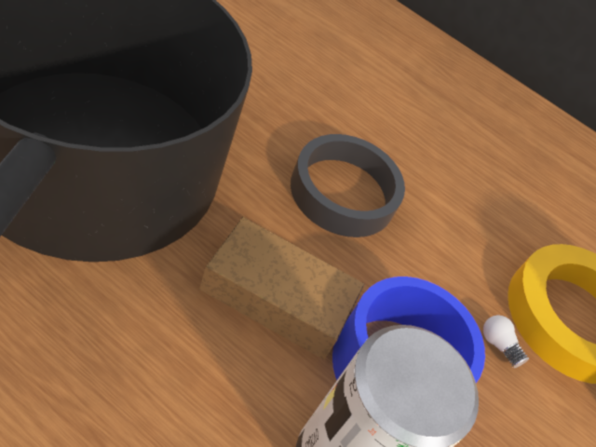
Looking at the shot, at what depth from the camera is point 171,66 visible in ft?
1.830

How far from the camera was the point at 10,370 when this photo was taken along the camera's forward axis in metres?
0.406

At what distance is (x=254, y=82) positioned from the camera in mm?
630

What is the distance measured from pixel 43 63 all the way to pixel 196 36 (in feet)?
0.429

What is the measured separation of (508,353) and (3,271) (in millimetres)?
360

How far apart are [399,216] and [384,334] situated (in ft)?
0.789

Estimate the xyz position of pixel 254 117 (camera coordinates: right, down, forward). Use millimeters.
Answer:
(-38, -94, 601)

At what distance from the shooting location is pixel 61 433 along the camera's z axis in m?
0.392

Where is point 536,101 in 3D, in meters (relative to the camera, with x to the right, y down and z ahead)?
(0.261, -0.134, 0.738)

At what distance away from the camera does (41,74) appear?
21.79 inches

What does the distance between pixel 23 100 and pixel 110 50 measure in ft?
0.263

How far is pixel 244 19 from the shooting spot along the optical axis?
68.7 centimetres

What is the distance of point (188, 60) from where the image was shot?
0.543 metres

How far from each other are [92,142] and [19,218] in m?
0.113

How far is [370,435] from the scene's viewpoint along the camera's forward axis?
0.327 metres

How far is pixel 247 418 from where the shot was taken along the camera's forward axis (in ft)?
1.403

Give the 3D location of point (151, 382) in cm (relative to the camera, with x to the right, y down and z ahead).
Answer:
(-9.2, 10.0, 42.5)
